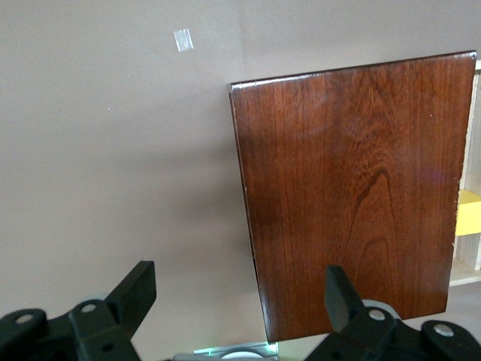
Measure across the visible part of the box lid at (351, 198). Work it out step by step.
Real span ~ 25.4 cm
Endpoints: (247, 213), (458, 184)
Span in pixels = sqrt((458 - 247)**2 + (213 - 184)**2) = 213 px
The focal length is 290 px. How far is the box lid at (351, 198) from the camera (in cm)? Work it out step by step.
Depth = focal length * real span / span in pixels = 290 * 25.4 / 213 = 34.6 cm
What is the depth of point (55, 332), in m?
0.10
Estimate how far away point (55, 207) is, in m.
0.53
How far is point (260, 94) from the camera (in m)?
0.29
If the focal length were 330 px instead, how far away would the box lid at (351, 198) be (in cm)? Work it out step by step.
Depth = focal length * real span / span in pixels = 330 * 25.4 / 213 = 39.4 cm
